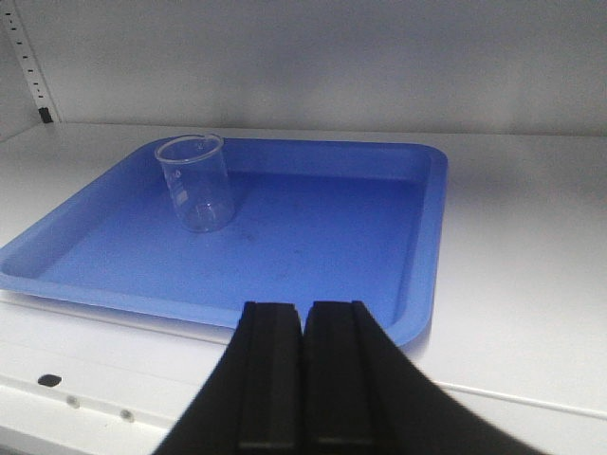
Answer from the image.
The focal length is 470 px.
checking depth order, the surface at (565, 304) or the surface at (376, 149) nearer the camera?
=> surface at (565, 304)
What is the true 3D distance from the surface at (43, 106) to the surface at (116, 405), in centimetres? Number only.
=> 59.9
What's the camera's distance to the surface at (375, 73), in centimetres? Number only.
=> 54.6
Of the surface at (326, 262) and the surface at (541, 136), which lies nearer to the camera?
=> surface at (326, 262)
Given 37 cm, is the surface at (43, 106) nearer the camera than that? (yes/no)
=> no
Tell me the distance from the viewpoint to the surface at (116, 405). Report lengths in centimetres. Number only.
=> 27.2
